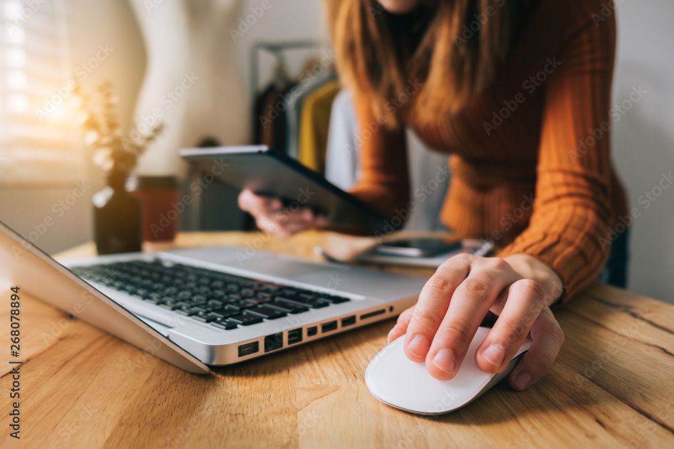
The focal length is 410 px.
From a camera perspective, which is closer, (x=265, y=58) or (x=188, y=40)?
(x=188, y=40)

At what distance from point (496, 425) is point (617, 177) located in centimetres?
93

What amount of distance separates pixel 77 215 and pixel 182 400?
194cm

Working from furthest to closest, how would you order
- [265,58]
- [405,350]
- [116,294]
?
[265,58]
[116,294]
[405,350]

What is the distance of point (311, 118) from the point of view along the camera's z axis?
1884 millimetres

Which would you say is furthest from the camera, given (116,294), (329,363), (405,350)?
(116,294)

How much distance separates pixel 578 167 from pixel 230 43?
158 centimetres

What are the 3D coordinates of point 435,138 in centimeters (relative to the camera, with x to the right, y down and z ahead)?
(24, -21, 101)

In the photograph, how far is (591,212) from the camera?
1.91 ft

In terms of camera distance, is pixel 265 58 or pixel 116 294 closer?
pixel 116 294

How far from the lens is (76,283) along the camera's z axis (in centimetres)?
28

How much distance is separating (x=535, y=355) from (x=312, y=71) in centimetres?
205

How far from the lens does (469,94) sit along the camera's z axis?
33.0 inches

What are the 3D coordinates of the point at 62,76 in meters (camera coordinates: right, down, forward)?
(-1.17, -0.63, 1.76)

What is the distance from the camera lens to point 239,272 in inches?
23.6

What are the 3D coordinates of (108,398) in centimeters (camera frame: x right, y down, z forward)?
(-17, 13, 30)

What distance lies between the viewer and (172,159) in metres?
1.74

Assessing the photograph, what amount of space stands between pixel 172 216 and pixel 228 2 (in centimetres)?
118

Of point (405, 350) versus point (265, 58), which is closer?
point (405, 350)

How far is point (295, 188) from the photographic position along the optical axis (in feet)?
2.32

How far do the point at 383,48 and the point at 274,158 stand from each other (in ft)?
1.79

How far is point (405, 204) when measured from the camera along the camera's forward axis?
1.18 m

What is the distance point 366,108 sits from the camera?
1.07 metres
